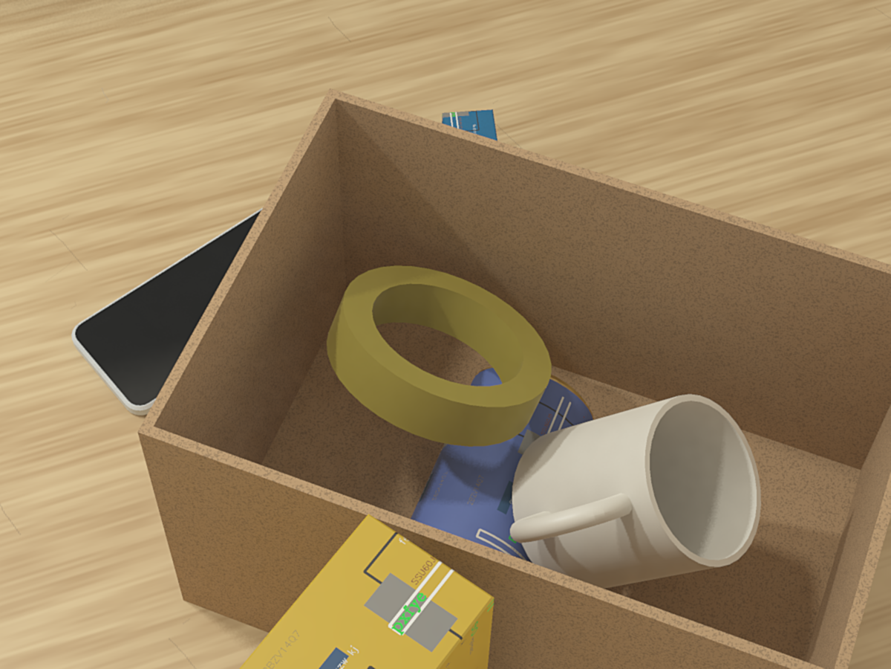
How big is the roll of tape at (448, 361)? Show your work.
Physical size ~ 10.2 cm
Edges: (339, 307), (536, 405)
Size in the image = sqrt((536 - 339)**2 + (405 - 307)**2) = 220 px
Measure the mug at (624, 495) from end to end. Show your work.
Physical size ~ 11.4 cm
Edges: (514, 518), (757, 469)
Size in the image = sqrt((757 - 514)**2 + (518 - 469)**2) = 248 px
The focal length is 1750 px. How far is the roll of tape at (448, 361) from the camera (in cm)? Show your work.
Distance from the camera = focal length * physical size / size in the image = 1750 * 10.2 / 220 = 81.1 cm
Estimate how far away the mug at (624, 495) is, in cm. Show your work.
Distance from the camera = focal length * physical size / size in the image = 1750 * 11.4 / 248 = 80.4 cm
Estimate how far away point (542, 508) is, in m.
0.803
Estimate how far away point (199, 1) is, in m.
1.082
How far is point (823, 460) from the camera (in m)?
0.911
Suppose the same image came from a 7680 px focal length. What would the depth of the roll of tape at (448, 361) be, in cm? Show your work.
Distance from the camera = focal length * physical size / size in the image = 7680 * 10.2 / 220 = 356.1 cm
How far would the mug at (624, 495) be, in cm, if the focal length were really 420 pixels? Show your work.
Distance from the camera = focal length * physical size / size in the image = 420 * 11.4 / 248 = 19.3 cm
